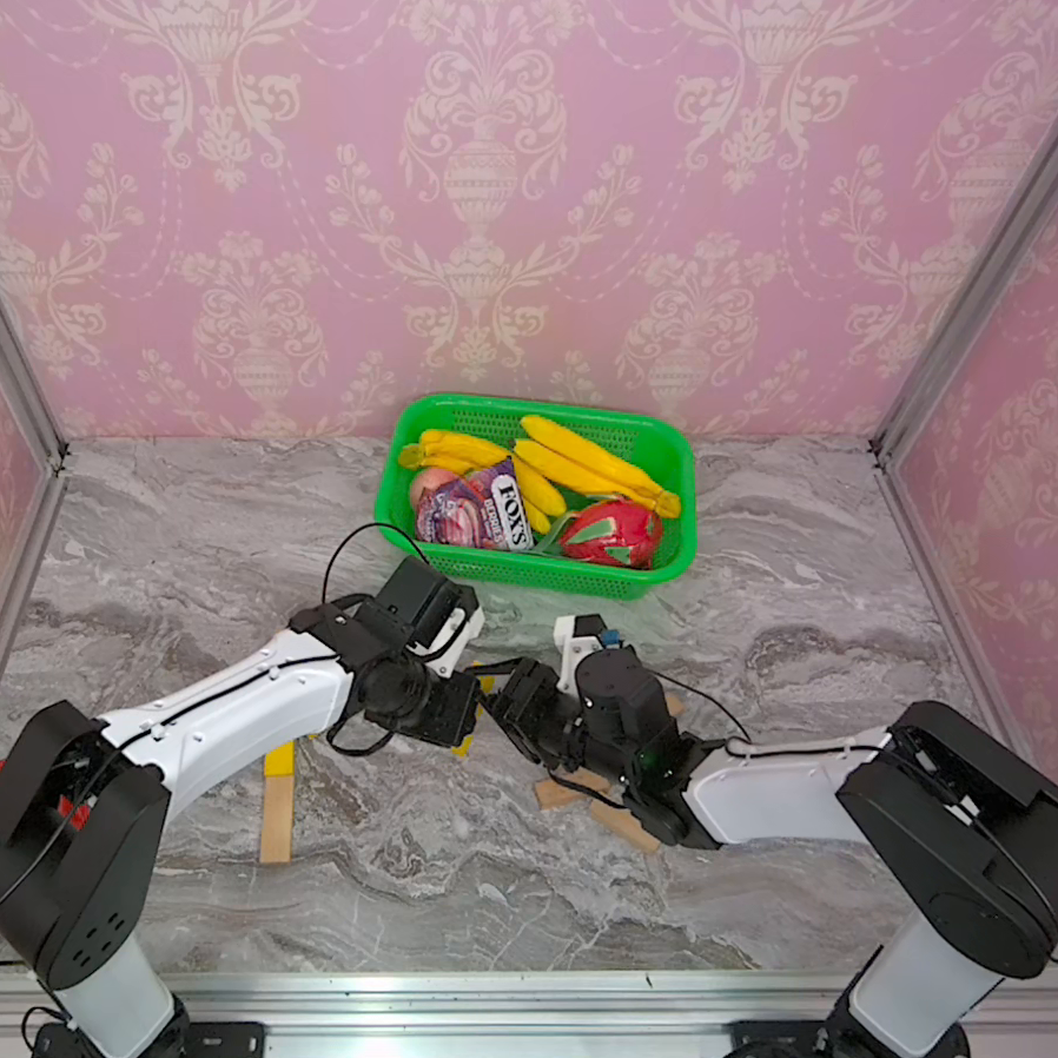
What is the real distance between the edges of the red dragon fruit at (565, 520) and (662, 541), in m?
0.115
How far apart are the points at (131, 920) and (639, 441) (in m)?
0.858
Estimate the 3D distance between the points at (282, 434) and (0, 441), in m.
0.368
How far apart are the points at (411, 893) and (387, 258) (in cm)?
69.7
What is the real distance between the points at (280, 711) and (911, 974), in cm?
45.1
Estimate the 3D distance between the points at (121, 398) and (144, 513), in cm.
17.6
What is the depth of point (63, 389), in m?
1.192
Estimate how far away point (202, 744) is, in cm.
50.8
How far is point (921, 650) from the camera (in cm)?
102.1
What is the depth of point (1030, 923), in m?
0.450
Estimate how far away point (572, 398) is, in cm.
120.4
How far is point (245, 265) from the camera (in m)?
1.043
